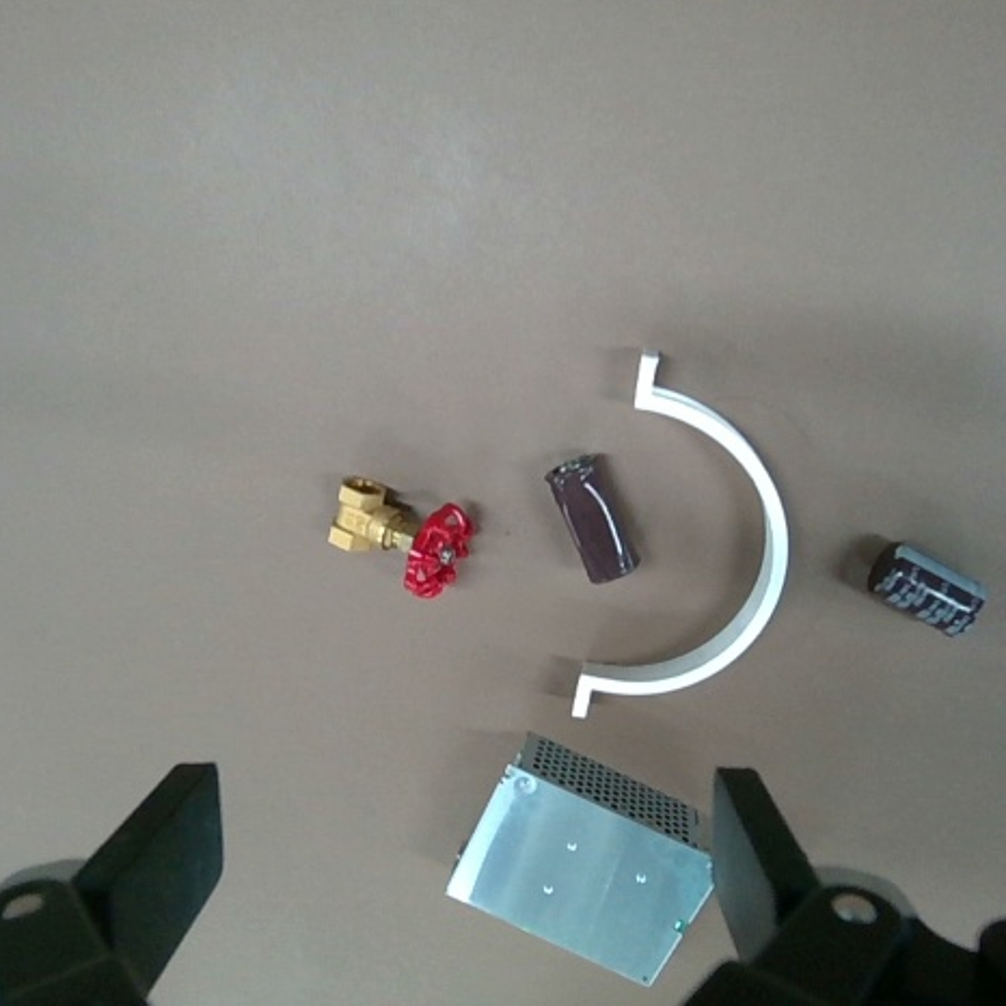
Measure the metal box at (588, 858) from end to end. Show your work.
Actual size ≈ 12.8 cm
Edges: (487, 812), (698, 910)
Apparent size = √((698 − 487)² + (910 − 812)²) = 233 px
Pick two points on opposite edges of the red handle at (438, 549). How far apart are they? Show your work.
Actual size ≈ 4.9 cm
Edges: (416, 594), (459, 509)
Apparent size = √((459 − 416)² + (594 − 509)²) = 95 px
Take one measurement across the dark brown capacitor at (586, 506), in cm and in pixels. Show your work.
Actual size ≈ 6.5 cm
Edges: (569, 460), (614, 577)
Apparent size = √((614 − 569)² + (577 − 460)²) = 125 px
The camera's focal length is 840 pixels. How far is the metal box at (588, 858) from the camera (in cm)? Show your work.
Depth = focal length × actual size ÷ apparent size = 840 × 12.8 ÷ 233 = 46.1 cm
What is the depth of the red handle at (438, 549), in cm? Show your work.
Depth = focal length × actual size ÷ apparent size = 840 × 4.9 ÷ 95 = 43.3 cm
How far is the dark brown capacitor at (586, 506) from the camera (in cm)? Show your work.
Depth = focal length × actual size ÷ apparent size = 840 × 6.5 ÷ 125 = 43.7 cm
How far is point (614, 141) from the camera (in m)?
0.398
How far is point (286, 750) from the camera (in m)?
0.518
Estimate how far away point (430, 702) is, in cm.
49.3
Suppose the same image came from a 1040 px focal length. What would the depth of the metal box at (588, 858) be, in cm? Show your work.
Depth = focal length × actual size ÷ apparent size = 1040 × 12.8 ÷ 233 = 57.1 cm
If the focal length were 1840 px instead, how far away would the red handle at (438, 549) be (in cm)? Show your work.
Depth = focal length × actual size ÷ apparent size = 1840 × 4.9 ÷ 95 = 94.9 cm
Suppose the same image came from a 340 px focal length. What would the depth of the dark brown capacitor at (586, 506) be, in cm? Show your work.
Depth = focal length × actual size ÷ apparent size = 340 × 6.5 ÷ 125 = 17.7 cm
